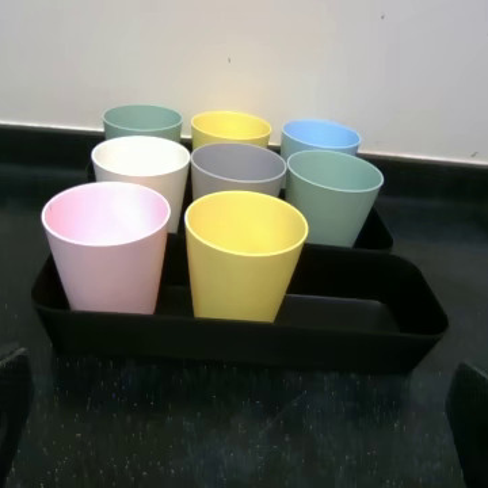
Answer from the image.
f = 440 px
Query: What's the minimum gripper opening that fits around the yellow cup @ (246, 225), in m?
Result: 0.062 m
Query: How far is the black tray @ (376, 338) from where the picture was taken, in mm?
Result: 254 mm
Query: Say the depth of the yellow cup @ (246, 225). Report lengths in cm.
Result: 29.6 cm
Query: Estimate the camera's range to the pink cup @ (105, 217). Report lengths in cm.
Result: 29.5 cm
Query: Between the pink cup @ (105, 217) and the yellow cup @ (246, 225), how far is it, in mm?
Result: 95 mm
